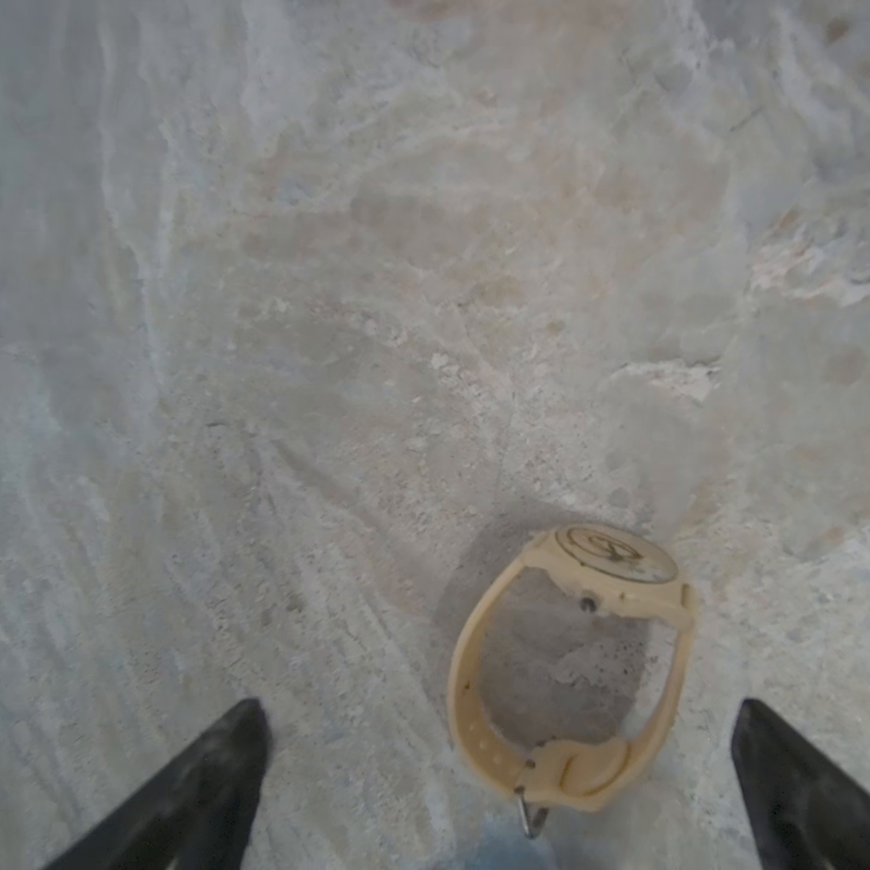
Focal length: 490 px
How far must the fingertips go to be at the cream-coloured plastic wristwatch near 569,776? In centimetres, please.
approximately 4.4 cm
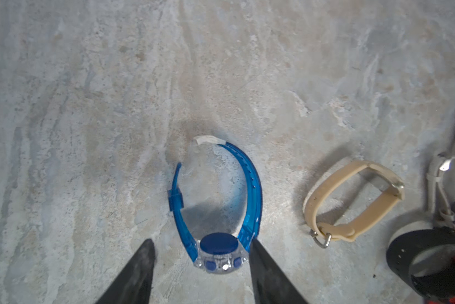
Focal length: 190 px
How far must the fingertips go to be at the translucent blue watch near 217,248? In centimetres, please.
approximately 4.3 cm
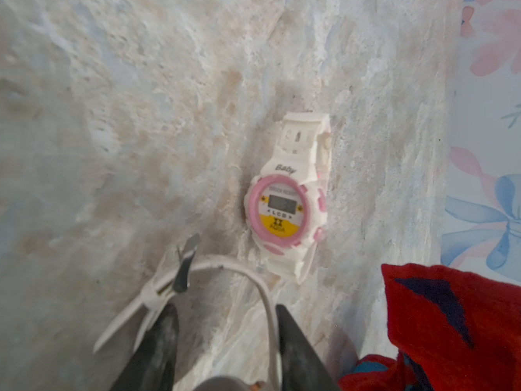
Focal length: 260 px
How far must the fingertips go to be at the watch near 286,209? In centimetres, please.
approximately 4.3 cm
